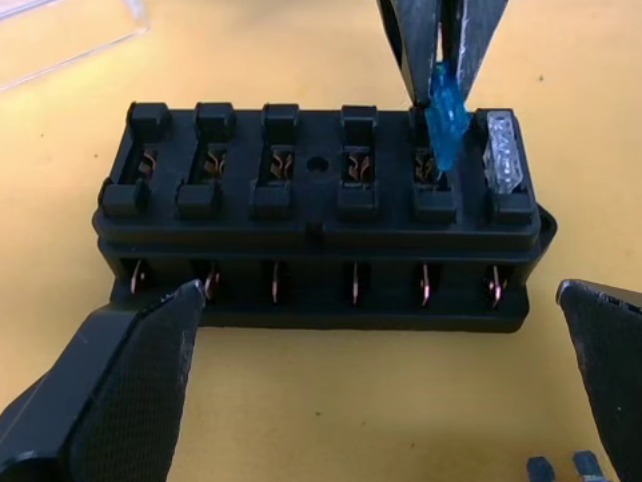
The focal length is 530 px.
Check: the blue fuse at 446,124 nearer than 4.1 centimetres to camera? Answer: Nope
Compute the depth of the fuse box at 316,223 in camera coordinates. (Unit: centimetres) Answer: The camera is 10.3 centimetres from the fuse box at 316,223.
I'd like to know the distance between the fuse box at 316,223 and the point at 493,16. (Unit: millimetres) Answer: Approximately 50 millimetres.
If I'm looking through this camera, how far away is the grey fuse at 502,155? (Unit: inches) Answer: I'd estimate 4.1 inches.
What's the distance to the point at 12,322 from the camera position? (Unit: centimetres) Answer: The camera is 12.2 centimetres from the point at 12,322.
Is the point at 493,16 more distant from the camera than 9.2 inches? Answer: Nope
